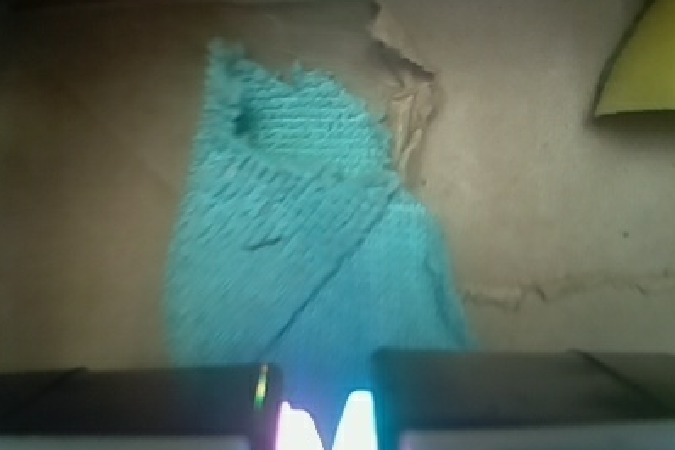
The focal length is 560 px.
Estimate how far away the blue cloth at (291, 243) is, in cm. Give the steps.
Real size ≈ 5.9 cm
Endpoints: (179, 221), (450, 276)
Apparent size = √((450 - 179)² + (276 - 221)²) = 277 px
Depth = focal length · real size / apparent size = 560 · 5.9 / 277 = 11.9 cm
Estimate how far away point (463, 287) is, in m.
0.118
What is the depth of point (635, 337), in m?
0.115
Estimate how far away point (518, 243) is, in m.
0.116
